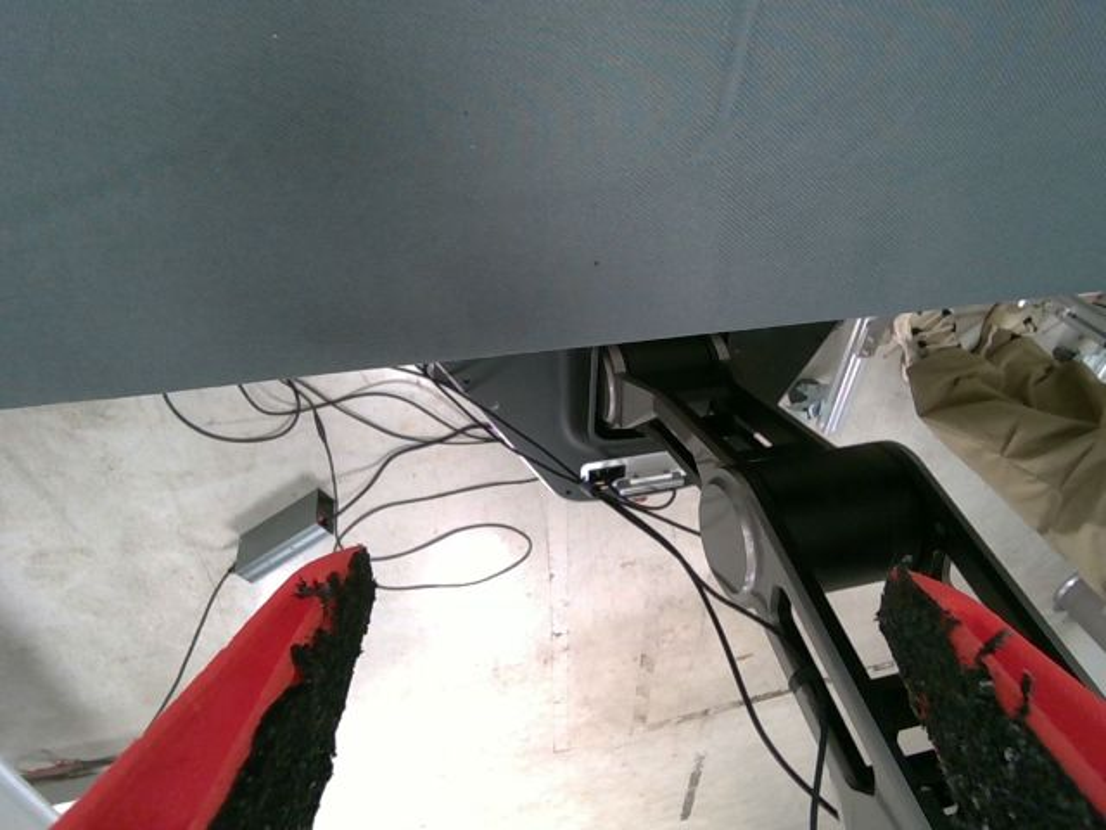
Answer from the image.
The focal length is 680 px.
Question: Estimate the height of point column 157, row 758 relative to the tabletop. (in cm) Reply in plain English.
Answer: Point column 157, row 758 is 15.5 centimetres above the tabletop.

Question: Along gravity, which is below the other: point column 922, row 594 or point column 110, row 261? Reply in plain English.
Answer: Of point column 922, row 594 and point column 110, row 261, point column 110, row 261 is lower.

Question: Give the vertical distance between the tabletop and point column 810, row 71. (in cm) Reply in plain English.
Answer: Measured up from the tabletop, point column 810, row 71 is at 0.0 centimetres.

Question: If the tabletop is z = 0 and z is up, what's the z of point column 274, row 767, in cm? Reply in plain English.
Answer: Point column 274, row 767 is 15.4 centimetres above the tabletop.

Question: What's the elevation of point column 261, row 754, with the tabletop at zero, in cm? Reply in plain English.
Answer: Relative to the tabletop, the height of point column 261, row 754 is 15.4 centimetres.

